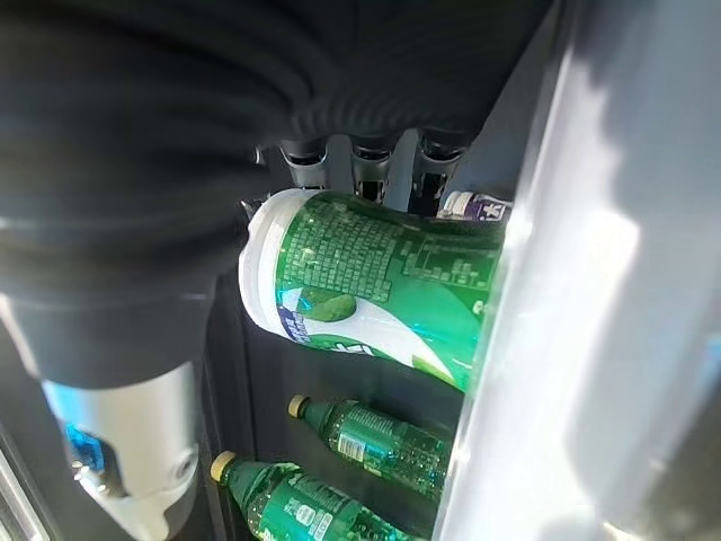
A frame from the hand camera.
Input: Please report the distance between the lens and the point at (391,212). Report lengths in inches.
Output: Around 5.2 inches.
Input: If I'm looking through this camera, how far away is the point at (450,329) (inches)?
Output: That's 4.3 inches.
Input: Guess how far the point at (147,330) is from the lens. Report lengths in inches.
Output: Roughly 2.3 inches from the viewpoint.
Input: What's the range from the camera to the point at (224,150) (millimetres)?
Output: 53 millimetres, roughly.
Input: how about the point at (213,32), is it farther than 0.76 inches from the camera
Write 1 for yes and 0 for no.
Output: 1
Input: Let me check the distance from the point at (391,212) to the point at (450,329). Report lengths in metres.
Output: I'd say 0.049 metres.
